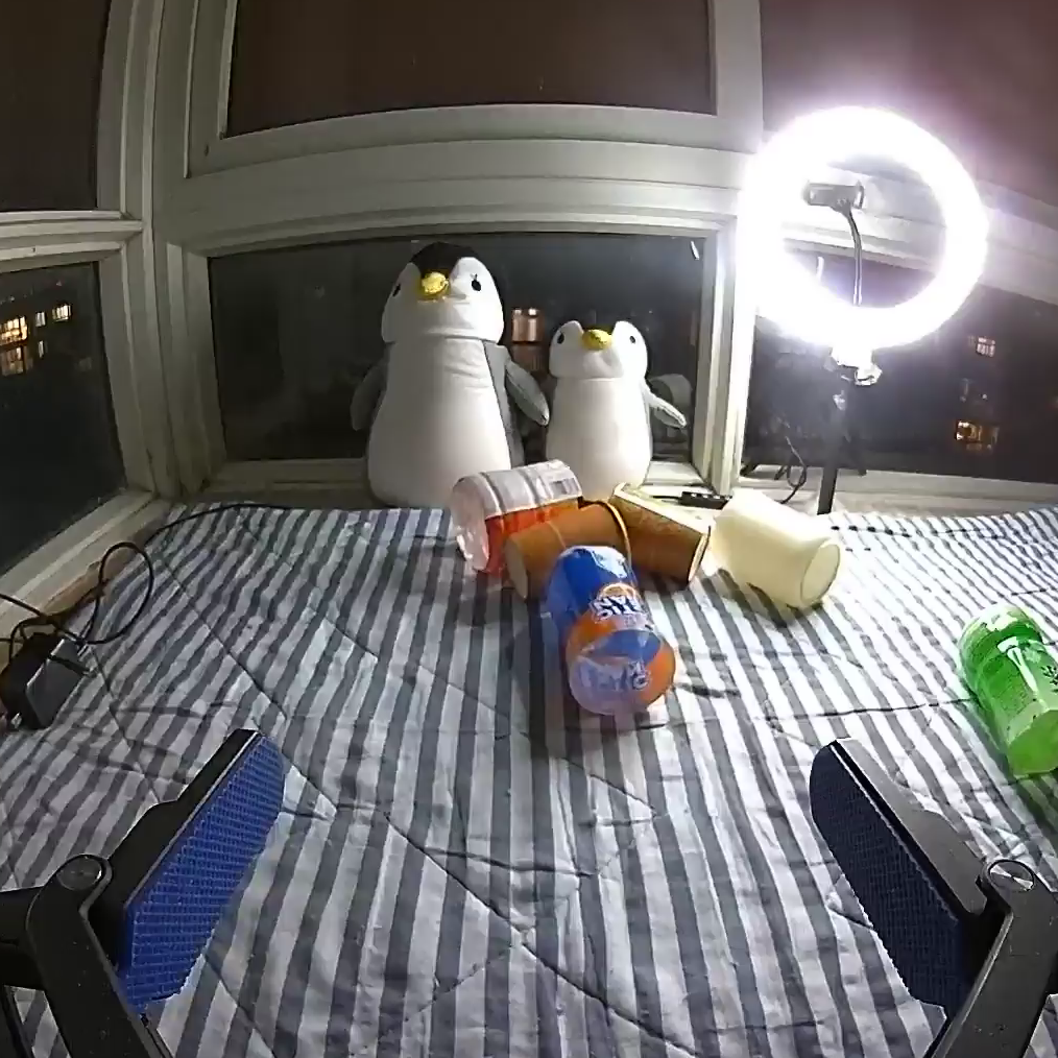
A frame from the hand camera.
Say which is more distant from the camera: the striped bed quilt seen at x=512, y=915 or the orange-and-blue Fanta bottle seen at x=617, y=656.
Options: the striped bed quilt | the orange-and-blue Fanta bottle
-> the orange-and-blue Fanta bottle
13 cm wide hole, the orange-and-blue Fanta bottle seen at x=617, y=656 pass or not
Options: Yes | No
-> Yes
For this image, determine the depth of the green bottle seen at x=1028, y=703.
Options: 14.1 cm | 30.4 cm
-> 30.4 cm
